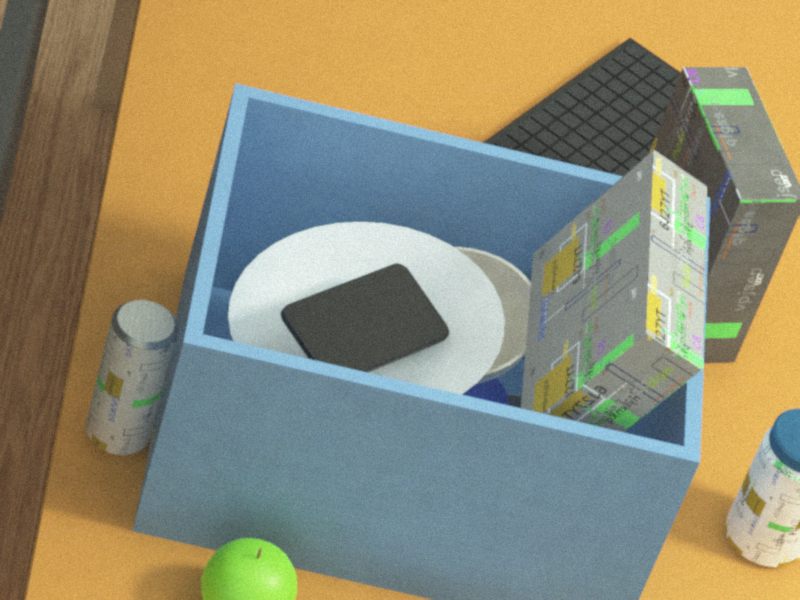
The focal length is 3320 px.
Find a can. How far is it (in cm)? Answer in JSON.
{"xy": [131, 377], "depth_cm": 260.7}
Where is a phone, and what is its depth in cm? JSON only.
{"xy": [366, 320], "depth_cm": 258.9}
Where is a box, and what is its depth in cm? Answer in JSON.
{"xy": [619, 301], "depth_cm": 253.8}
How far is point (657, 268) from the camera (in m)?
2.53
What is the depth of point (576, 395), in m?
2.52
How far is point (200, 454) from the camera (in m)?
2.56
